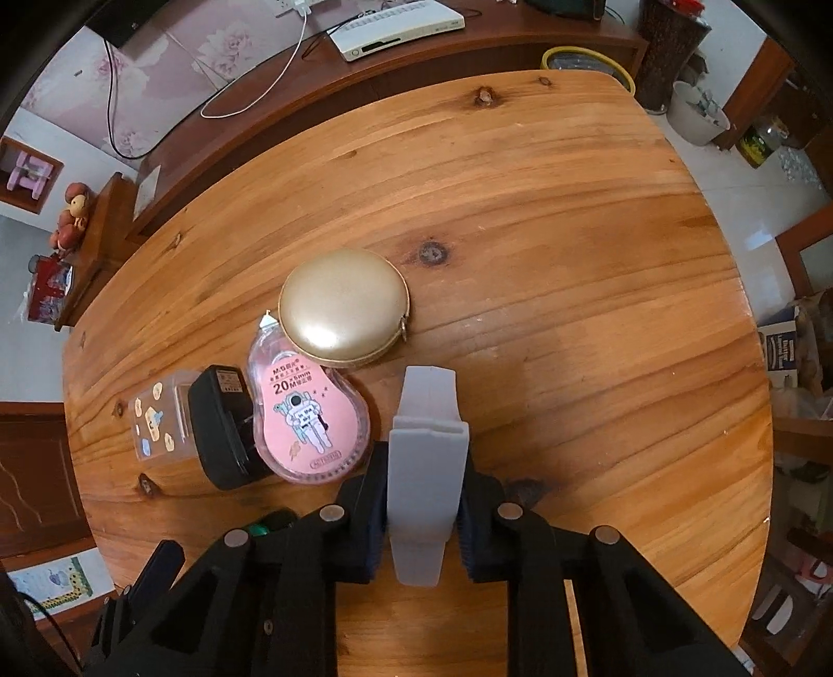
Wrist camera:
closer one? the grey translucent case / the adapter The grey translucent case.
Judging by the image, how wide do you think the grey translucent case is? 0.8 inches.
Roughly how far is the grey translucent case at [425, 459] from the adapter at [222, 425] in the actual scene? 4.1 inches.
